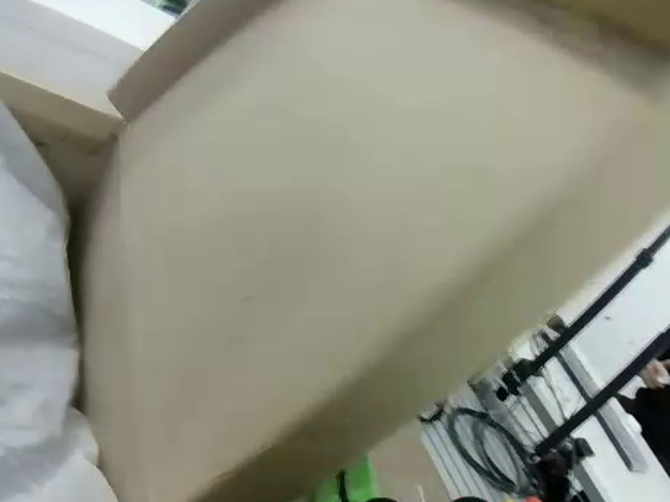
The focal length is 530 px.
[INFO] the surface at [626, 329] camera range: 242.0 centimetres.
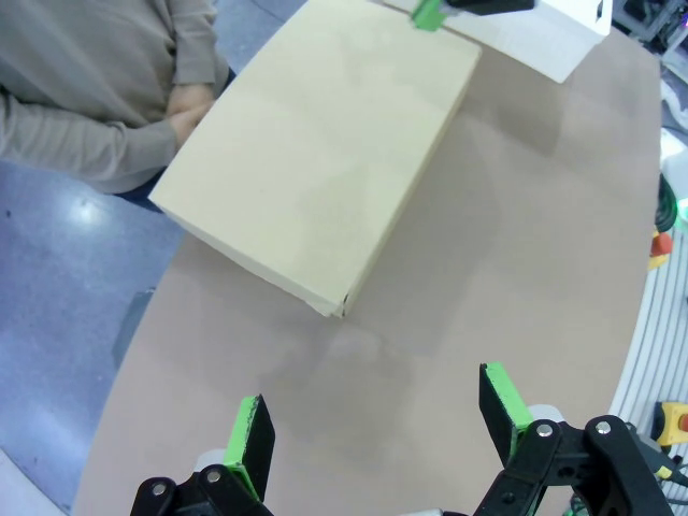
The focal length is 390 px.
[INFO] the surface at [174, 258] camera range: 45.5 centimetres.
